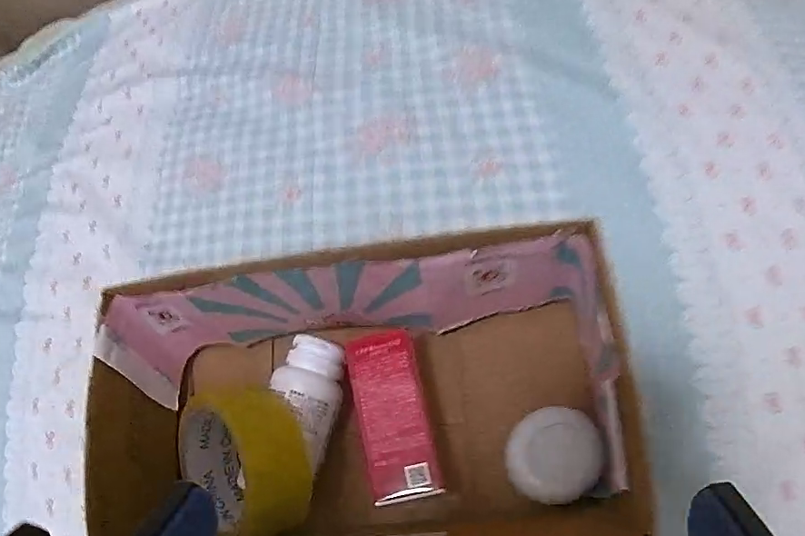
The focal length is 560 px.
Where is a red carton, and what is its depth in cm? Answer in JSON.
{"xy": [398, 423], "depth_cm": 32.7}
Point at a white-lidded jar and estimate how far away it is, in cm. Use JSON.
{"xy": [556, 455], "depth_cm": 30.2}
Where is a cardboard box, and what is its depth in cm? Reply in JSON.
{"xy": [356, 527], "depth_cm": 33.7}
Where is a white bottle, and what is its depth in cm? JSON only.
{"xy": [310, 392], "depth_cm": 33.4}
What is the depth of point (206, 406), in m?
0.298
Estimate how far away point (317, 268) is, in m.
0.311
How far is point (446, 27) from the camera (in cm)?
47.9
